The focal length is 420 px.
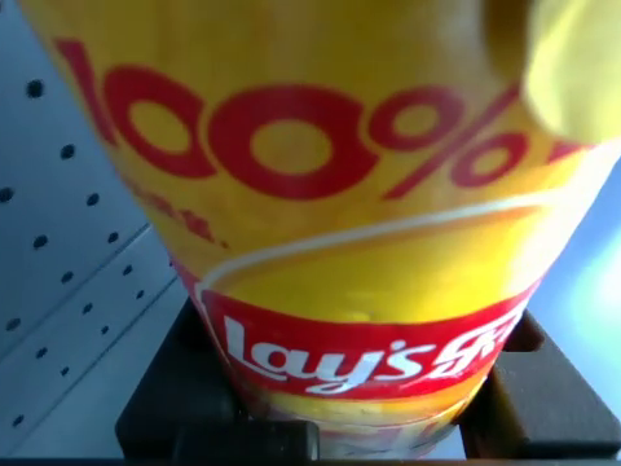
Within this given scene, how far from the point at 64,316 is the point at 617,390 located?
0.272 metres

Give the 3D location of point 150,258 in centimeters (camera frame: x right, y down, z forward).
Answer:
(-8.5, 1.3, 22.7)

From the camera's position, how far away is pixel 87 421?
0.206 m

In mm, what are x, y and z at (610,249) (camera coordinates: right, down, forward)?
(192, 10, 271)

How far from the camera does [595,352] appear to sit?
0.728 ft

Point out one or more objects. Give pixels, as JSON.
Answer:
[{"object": "held can", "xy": [365, 259]}]

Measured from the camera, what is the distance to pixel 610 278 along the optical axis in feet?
0.835

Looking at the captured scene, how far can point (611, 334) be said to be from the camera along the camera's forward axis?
22.9 cm

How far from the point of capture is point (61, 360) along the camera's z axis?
209 mm

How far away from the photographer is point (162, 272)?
240mm

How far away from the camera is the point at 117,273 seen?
214mm

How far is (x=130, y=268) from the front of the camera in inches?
8.69

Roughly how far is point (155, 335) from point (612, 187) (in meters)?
0.330
